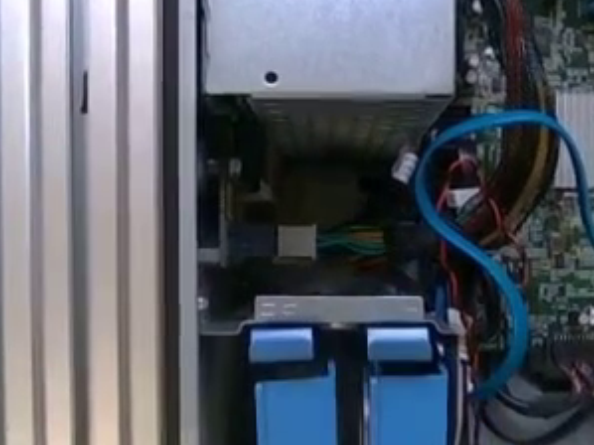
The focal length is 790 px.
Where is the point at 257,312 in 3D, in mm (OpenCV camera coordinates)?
(-10, 24, 204)

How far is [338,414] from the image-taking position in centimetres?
21.0

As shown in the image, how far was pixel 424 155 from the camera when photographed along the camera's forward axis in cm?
24.1

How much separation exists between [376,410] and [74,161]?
213 mm

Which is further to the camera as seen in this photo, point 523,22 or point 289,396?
point 523,22

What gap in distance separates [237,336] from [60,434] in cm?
18.2

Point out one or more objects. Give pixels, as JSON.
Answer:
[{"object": "blue cable", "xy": [513, 304]}]

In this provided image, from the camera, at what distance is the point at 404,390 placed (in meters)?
0.202

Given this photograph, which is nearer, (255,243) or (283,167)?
(255,243)

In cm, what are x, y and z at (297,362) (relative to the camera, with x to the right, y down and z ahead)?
(0.0, 3.7, 20.5)

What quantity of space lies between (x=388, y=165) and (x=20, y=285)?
0.172 meters

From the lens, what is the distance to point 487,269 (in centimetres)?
23.4

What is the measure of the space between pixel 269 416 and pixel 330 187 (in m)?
0.149

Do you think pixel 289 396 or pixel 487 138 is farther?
pixel 487 138

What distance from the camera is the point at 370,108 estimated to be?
0.696 ft

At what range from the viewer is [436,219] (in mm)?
242

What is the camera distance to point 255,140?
236mm

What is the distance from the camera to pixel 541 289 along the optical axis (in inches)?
13.18
